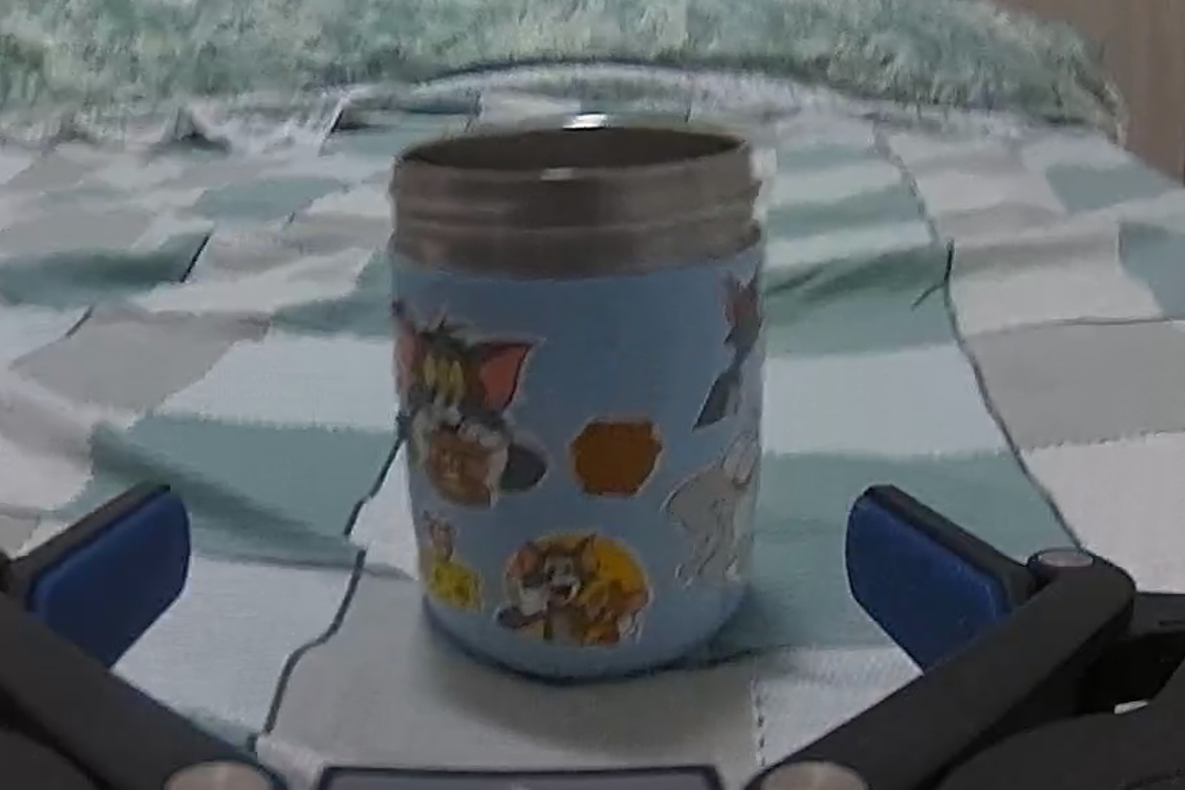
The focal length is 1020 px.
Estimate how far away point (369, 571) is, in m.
0.246
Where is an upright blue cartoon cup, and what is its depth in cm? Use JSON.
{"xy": [582, 416], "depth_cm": 18.2}
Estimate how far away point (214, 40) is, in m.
1.147
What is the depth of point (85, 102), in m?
1.059
